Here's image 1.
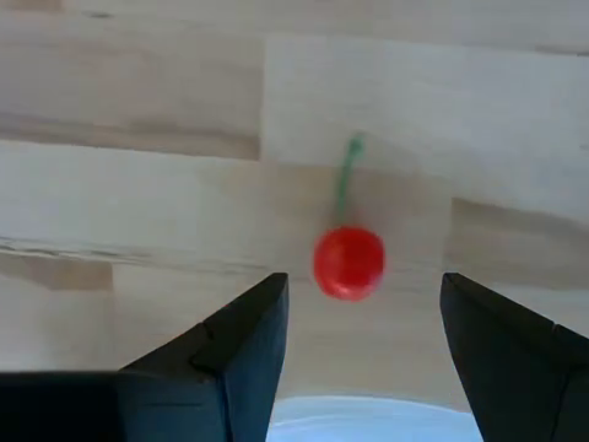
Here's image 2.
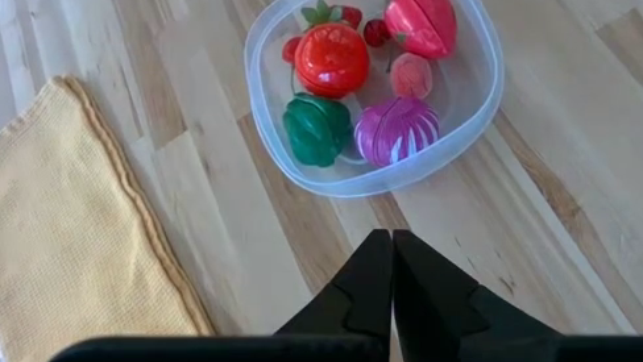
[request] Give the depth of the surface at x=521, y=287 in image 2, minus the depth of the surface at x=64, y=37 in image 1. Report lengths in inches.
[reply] 4.4 inches
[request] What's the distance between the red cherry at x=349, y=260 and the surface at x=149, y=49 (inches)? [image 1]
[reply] approx. 3.6 inches
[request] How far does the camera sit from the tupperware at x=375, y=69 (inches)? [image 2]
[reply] approx. 12.1 inches
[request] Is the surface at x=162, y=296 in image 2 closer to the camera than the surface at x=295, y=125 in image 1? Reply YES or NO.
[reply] NO
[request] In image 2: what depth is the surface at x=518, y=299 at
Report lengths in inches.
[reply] approx. 9.6 inches
